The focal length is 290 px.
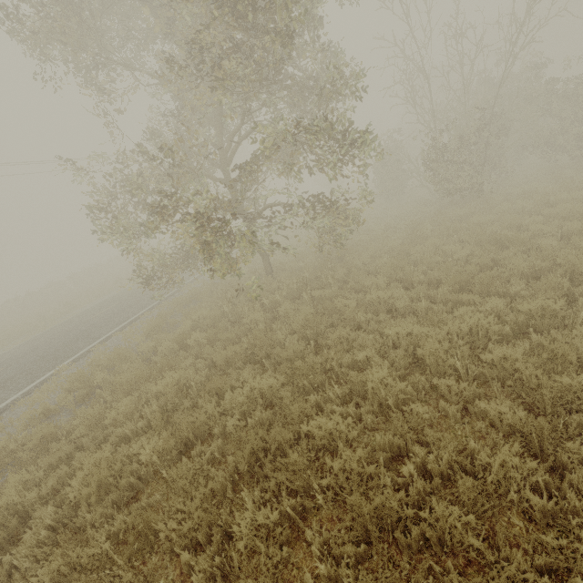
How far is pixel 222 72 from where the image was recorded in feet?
22.4

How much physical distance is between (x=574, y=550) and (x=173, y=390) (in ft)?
20.5

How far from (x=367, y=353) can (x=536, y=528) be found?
10.3ft

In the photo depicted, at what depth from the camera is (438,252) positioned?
9453 millimetres

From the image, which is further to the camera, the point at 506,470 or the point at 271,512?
the point at 271,512

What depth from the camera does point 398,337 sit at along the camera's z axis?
636 centimetres

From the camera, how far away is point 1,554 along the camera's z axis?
4.20 m

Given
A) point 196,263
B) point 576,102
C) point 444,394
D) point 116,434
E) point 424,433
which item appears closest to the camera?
point 424,433

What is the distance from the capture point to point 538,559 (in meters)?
2.54

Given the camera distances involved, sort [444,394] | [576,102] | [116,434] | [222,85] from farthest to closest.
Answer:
[576,102], [222,85], [116,434], [444,394]

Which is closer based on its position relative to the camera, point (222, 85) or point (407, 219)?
point (222, 85)

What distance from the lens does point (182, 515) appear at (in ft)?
12.2

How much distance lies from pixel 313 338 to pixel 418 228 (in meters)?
7.79

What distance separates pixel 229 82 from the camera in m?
6.91

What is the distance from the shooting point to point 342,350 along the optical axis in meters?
5.86

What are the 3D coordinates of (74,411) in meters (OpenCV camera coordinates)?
(-5.17, 2.85, 6.93)

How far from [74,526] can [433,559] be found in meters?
4.89

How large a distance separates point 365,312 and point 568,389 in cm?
427

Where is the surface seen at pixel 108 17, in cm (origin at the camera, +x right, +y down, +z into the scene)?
(-694, -1040, 1107)

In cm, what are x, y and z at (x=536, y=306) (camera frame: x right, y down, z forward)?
(437, 27, 521)

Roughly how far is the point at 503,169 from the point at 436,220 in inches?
290

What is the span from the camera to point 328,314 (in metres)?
8.14
